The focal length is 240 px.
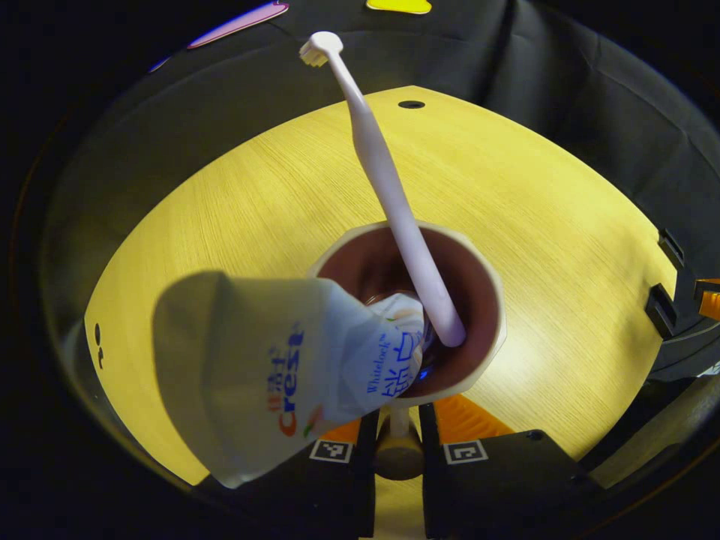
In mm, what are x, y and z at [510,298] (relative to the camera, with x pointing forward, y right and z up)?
(184, 134, -29)

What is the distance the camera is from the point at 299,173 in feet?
0.987

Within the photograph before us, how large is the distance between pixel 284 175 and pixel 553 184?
38.0 cm

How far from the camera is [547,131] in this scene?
1.655 feet

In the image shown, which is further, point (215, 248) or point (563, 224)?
point (215, 248)

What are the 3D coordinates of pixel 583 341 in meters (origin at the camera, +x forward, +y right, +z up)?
(0.147, 0.213, -0.080)

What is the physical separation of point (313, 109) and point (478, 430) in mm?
577

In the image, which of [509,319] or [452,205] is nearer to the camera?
[509,319]

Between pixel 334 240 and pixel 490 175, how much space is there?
21.8cm

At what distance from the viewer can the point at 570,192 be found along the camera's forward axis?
8.85 inches

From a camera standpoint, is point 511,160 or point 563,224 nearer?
point 563,224

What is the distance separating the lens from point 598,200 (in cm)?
21.0

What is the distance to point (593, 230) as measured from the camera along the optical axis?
0.194 m

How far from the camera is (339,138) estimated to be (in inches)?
13.04

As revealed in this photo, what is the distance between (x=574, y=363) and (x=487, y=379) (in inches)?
3.80

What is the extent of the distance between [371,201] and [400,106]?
31.4 cm

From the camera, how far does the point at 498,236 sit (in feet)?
0.701

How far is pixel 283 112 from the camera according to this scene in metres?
0.356

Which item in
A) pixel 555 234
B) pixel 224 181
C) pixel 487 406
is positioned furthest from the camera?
pixel 224 181

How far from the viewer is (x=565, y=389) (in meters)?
0.131

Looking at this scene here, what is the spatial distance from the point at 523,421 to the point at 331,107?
639 millimetres

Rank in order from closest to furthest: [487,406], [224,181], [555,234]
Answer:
1. [487,406]
2. [555,234]
3. [224,181]

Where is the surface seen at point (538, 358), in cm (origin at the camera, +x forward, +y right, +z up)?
(15.3, 15.2, -8.9)
